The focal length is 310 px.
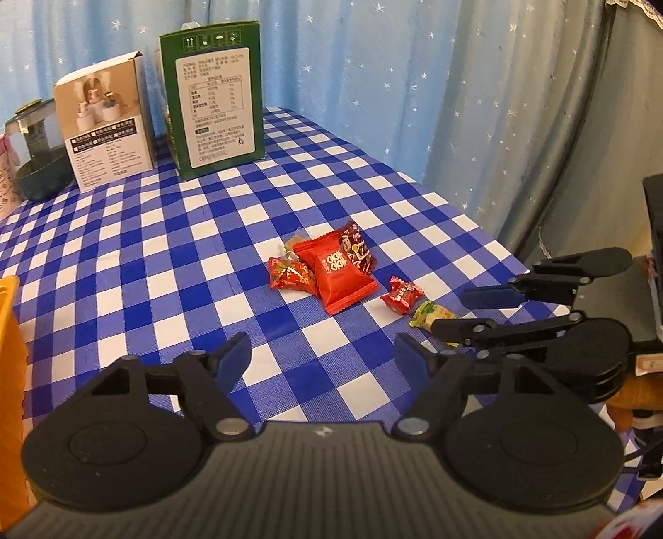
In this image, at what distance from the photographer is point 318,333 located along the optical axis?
235 mm

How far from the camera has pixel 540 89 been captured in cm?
67.6

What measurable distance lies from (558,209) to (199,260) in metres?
1.196

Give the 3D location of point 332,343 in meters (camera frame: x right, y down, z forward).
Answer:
(0.007, 0.061, 0.229)

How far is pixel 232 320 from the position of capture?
238 mm

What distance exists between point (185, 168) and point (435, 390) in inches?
15.90

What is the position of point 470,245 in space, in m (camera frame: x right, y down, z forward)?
(0.166, -0.019, 0.320)

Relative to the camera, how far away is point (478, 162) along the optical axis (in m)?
0.878

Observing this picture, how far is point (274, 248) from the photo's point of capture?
300 mm

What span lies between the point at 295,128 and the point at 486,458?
0.575m

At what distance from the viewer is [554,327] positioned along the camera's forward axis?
0.427 feet

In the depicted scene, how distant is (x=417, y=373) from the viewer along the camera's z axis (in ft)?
0.361

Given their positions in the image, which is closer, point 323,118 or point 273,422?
point 273,422

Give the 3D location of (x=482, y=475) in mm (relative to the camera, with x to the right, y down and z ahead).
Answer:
(29, 39, 41)

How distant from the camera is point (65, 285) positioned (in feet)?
0.794

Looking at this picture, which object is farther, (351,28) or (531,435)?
(351,28)

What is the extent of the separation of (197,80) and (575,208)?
114.3 cm

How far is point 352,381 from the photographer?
0.208 m

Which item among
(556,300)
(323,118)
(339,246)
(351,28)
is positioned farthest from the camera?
(323,118)

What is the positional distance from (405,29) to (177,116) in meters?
0.619

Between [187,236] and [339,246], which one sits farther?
[187,236]

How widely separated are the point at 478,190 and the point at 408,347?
3.310 ft

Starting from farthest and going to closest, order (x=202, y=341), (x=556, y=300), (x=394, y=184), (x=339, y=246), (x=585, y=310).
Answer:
(x=394, y=184), (x=339, y=246), (x=202, y=341), (x=556, y=300), (x=585, y=310)
